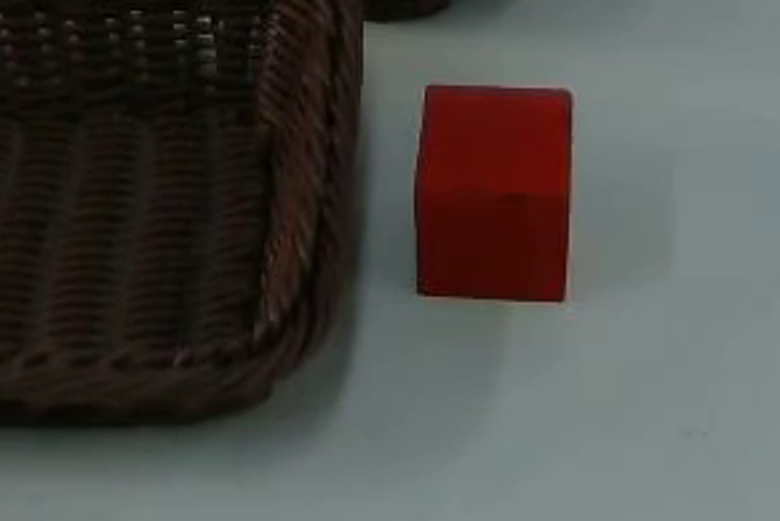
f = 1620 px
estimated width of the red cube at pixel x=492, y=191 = 4.7 cm.
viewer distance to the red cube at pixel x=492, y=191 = 48.8 cm.
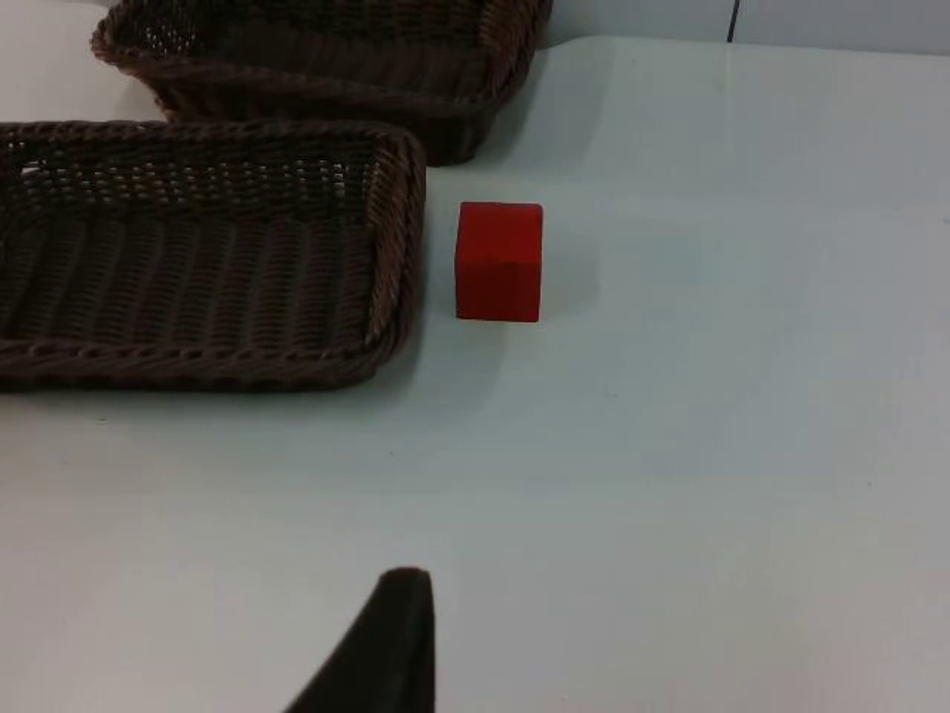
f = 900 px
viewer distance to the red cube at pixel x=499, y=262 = 48.8 cm.
